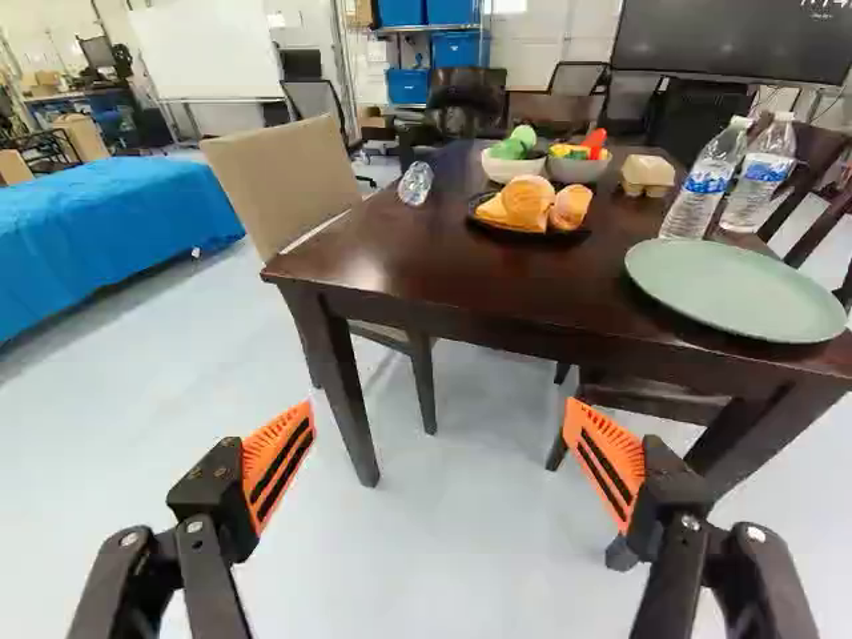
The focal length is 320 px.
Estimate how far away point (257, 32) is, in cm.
322.8
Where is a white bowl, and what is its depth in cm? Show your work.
Location: (501, 172)
Opposite edges: (482, 164), (540, 172)
Span in pixels = sqrt((540 - 482)^2 + (172 - 164)^2) = 59 px
Physical span: about 14.4 cm
Depth = focal length * physical span / span in pixels = 320 * 14.4 / 59 = 78.1 cm
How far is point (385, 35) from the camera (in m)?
2.945
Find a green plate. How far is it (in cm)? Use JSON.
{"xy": [732, 289], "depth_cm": 41.7}
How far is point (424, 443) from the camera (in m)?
0.992
